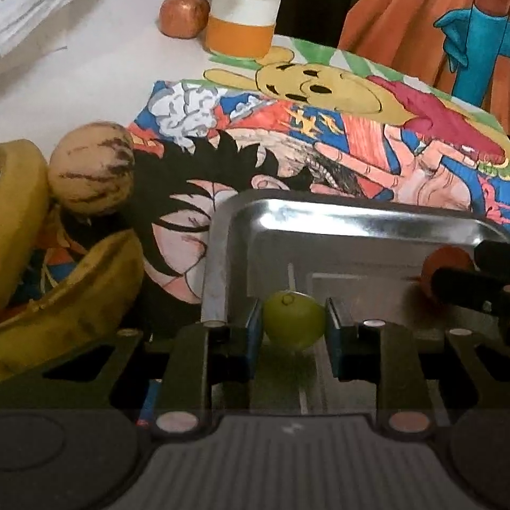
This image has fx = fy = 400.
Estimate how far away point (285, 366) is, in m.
0.161
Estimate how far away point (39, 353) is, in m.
0.111
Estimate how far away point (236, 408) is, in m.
0.136
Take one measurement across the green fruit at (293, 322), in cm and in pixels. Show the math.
True size: about 2.4 cm
Edges: (293, 291), (293, 352)
Size in the image = 352 - 291 = 61 px
